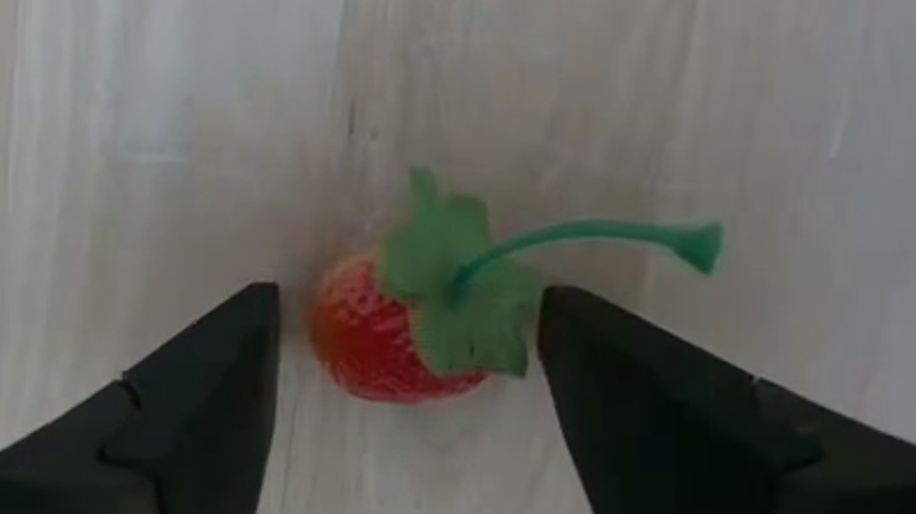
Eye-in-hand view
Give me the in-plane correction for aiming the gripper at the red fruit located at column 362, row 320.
Left 0.009 meters and up 0.008 meters
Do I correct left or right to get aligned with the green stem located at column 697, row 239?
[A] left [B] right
[B]
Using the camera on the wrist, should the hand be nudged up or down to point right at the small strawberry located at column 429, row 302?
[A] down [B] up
[B]
